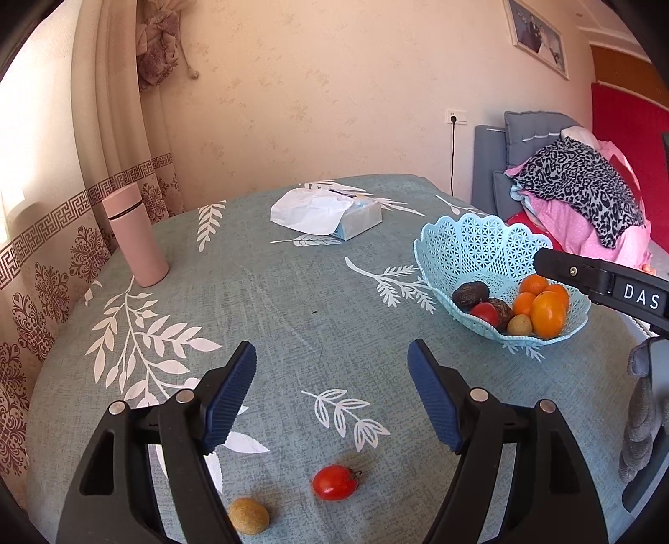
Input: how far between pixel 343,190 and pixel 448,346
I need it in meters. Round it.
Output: 0.41 m.
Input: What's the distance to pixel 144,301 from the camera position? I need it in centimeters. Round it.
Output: 30 cm.
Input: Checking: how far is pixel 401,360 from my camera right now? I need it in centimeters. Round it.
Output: 21 cm.
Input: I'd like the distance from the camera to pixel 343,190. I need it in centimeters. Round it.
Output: 54 cm.
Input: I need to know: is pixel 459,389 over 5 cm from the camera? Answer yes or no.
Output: Yes.
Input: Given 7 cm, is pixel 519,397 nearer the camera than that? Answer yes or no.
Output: No.
